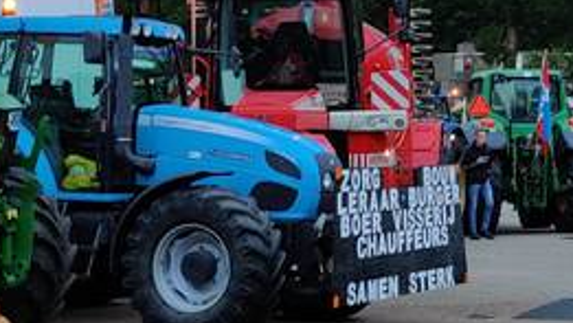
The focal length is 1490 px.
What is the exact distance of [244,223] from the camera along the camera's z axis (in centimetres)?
1136

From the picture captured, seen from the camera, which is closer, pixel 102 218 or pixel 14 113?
pixel 14 113

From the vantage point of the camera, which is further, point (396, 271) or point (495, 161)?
point (495, 161)

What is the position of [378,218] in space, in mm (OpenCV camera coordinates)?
(755, 466, 12185)

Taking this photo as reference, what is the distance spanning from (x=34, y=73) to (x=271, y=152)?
7.15 ft

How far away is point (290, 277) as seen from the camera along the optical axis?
1213 cm

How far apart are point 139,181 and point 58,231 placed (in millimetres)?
1834

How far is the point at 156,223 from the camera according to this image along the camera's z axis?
11.8 m

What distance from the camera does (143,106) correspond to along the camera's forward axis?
1247 centimetres

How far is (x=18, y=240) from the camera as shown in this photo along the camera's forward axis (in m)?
9.91

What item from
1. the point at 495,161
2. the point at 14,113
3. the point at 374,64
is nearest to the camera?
the point at 14,113

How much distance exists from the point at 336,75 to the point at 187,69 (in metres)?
1.64

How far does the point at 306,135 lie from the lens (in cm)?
1369

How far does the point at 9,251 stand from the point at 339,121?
15.7 ft

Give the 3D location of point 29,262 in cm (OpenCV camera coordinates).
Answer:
(-172, 67, 1004)

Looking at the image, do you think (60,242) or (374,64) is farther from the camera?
(374,64)

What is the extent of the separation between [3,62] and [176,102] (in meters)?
1.51

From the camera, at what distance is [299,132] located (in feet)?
45.2

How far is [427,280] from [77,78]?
343cm

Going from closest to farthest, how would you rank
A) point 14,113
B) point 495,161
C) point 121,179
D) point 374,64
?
point 14,113 < point 121,179 < point 374,64 < point 495,161

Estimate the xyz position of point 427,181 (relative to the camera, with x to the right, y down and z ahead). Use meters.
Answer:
(1.23, 0.17, 12.98)

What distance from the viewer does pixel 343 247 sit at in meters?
11.8

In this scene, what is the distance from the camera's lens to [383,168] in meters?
13.8
